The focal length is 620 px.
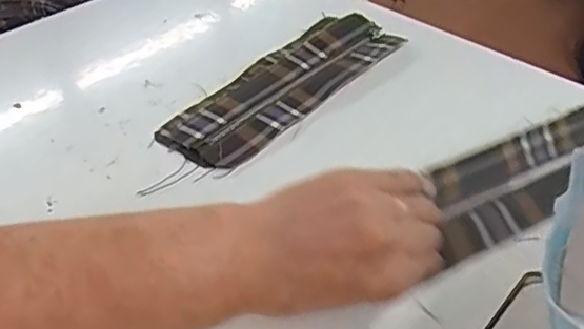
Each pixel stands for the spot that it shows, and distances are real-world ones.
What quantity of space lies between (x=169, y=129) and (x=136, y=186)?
2.63 inches

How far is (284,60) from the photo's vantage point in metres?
0.563

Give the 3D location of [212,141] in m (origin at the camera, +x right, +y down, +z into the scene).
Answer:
(-0.062, -0.018, 0.479)

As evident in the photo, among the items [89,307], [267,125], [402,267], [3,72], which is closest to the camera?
[89,307]

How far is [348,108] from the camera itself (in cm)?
54.0

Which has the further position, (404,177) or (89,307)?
(404,177)

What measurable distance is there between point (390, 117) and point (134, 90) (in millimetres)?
246

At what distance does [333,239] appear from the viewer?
302 millimetres

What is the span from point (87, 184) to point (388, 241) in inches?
9.49

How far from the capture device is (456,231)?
404 millimetres

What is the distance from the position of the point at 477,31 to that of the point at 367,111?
0.707 meters

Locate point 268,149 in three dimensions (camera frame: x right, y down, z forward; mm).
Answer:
(-18, -12, 484)

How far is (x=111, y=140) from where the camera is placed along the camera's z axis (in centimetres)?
48.0

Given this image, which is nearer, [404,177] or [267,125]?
[404,177]

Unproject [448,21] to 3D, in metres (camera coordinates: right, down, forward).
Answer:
(0.302, -0.276, 1.191)

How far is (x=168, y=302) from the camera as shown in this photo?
28.8cm

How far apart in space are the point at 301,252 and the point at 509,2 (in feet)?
3.478

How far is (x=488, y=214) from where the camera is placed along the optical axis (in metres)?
0.419

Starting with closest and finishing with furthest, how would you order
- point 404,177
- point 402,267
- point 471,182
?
point 402,267
point 404,177
point 471,182

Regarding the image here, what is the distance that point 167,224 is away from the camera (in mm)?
301

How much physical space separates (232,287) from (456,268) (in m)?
0.166

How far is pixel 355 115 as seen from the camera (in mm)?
553

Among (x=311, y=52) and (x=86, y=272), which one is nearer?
(x=86, y=272)
